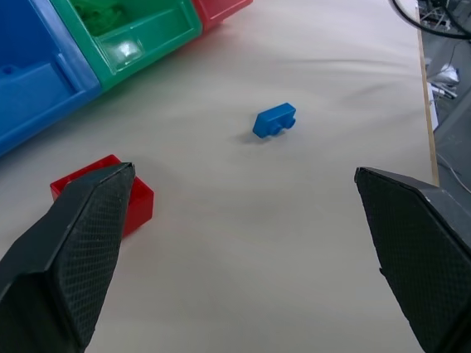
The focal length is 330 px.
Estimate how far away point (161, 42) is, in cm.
22.5
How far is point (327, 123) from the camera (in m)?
0.249
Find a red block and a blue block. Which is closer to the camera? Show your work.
Red block: at (139, 204), depth ≈ 14.0 cm
Blue block: at (274, 119), depth ≈ 22.0 cm
Depths: 14.0 < 22.0
Closer: red block
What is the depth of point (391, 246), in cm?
8.2
